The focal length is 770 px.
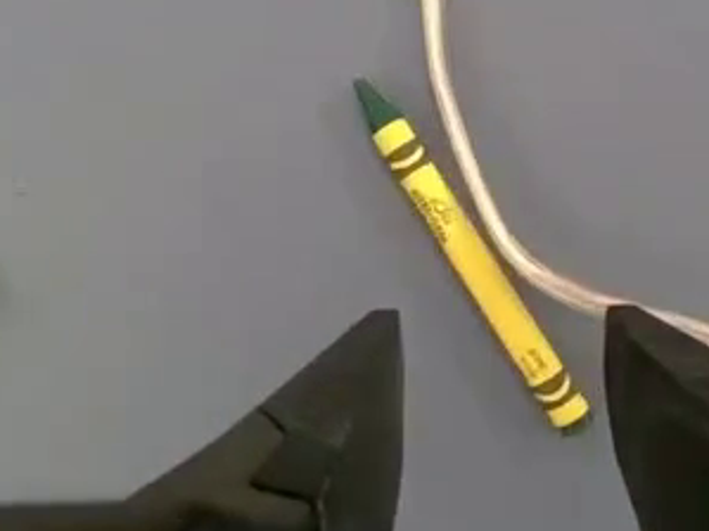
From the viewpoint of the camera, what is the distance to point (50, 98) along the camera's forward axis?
0.605 ft

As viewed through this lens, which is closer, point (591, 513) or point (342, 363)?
point (342, 363)

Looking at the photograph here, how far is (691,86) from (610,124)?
0.071 feet

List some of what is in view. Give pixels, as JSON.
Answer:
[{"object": "thin white cable", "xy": [439, 65]}]

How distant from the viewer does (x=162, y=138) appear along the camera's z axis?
18.3 cm

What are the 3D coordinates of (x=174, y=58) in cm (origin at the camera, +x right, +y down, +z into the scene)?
(-4.2, -4.9, 18.3)

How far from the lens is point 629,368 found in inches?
3.55

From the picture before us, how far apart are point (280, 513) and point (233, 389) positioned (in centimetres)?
12.5

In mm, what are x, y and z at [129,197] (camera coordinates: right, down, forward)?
(-51, -16, 183)

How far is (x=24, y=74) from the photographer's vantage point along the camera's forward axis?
0.185m

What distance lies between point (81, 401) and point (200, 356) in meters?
0.028

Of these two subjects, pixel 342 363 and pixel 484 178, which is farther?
pixel 484 178

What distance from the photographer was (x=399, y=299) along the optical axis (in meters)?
0.178

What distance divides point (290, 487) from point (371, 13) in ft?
0.459

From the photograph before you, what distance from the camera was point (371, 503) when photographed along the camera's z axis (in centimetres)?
8.4

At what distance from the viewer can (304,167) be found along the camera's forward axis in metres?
0.180

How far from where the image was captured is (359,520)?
7.8 centimetres
